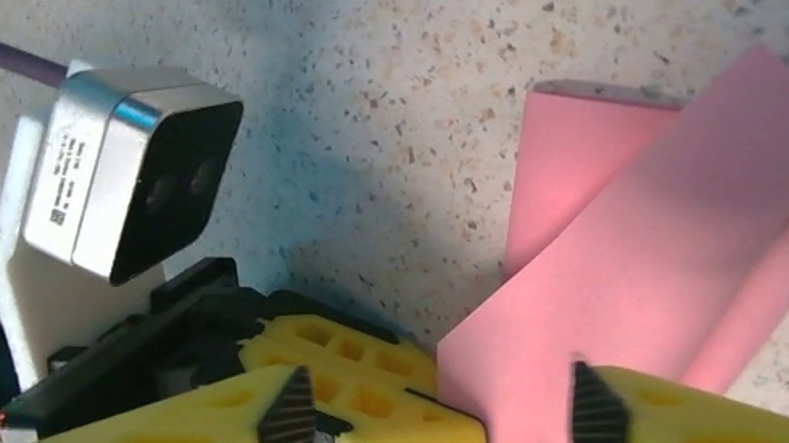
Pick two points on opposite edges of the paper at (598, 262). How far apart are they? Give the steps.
Actual span ≈ 6.2 cm
Edge pixels: (514, 196), (738, 371)
Span in the image = √((738 - 514)² + (371 - 196)²) = 284 px
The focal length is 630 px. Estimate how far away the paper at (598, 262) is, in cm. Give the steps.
Depth = focal length · actual span / span in the image = 630 · 6.2 / 284 = 13.8 cm
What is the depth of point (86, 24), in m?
0.306
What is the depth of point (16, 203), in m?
0.141
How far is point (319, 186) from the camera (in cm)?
20.6
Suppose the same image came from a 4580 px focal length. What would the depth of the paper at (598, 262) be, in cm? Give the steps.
Depth = focal length · actual span / span in the image = 4580 · 6.2 / 284 = 100.0 cm
